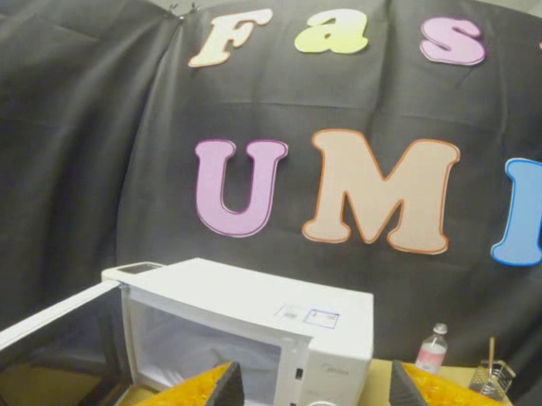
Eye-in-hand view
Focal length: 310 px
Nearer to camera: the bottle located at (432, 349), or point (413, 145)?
The bottle located at (432, 349), by the look of it.
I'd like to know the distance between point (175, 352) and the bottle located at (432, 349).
Looks like 53.9 cm.
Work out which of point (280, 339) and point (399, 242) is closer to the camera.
Point (280, 339) is nearer.
